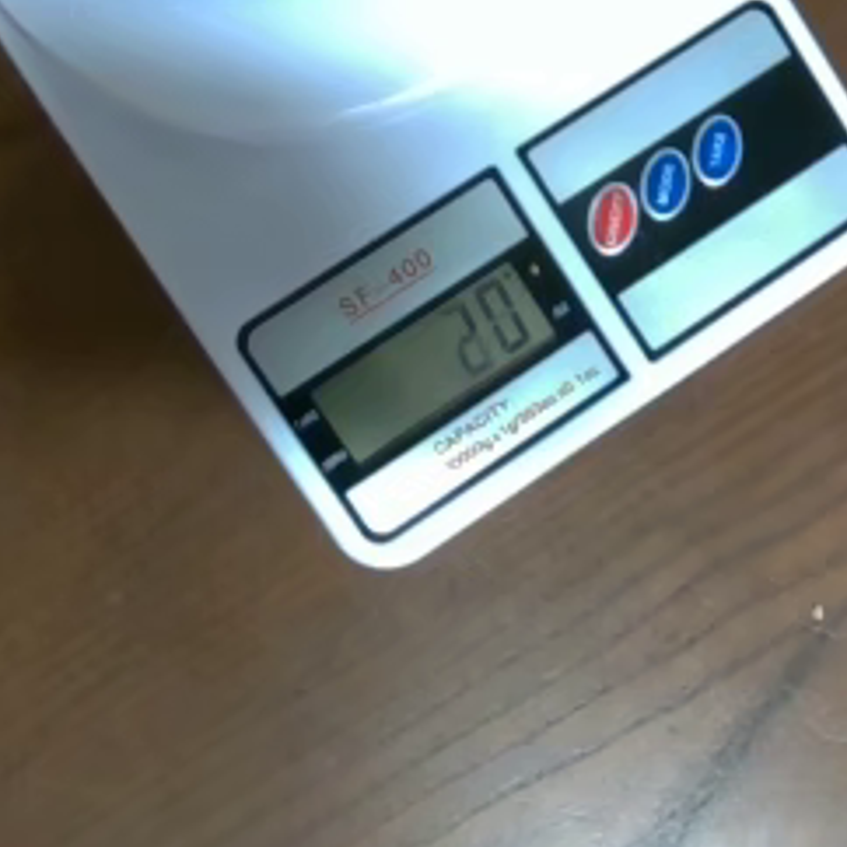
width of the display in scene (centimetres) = 1.9
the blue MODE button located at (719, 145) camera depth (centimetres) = 25.5
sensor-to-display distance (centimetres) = 24.8
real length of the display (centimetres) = 5.1
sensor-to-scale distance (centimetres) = 24.8
